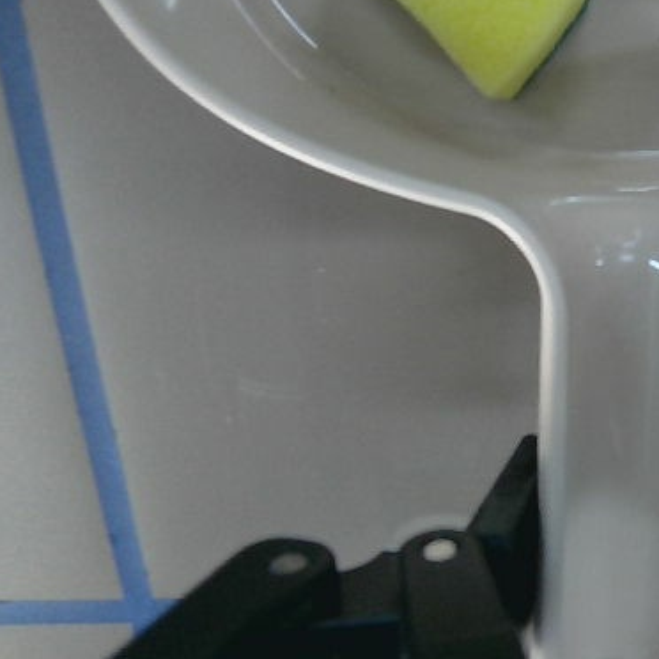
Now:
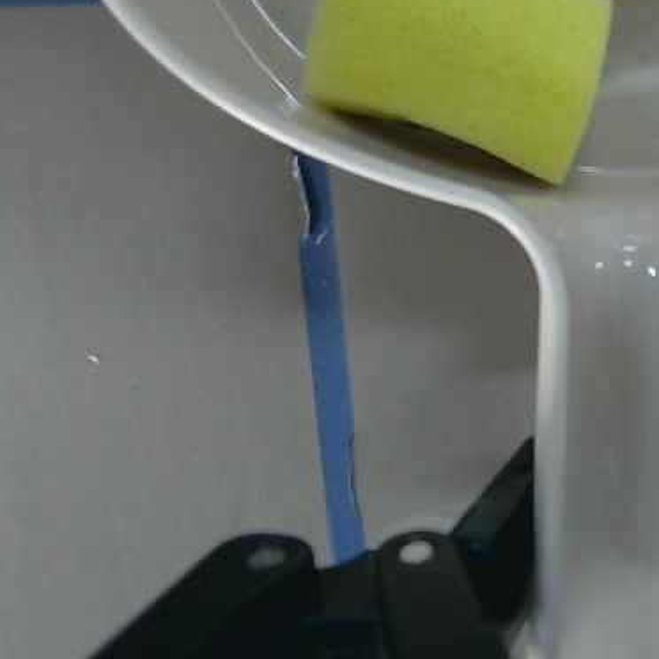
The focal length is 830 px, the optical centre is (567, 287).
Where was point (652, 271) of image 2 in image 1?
moved
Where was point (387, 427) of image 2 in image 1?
out of view
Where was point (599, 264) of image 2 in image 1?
moved
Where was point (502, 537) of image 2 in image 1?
on the gripper
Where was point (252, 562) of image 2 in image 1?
on the gripper
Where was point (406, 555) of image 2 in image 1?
on the gripper
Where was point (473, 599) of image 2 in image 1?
on the gripper
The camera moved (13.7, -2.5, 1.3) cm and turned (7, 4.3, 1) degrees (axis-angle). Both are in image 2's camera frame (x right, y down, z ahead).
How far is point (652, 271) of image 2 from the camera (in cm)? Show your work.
In image 1: it moved, so can't triangulate
Depth ≈ 14.2 cm
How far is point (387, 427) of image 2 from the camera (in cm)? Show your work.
In image 1: out of view, so can't triangulate
Depth ≈ 23.1 cm
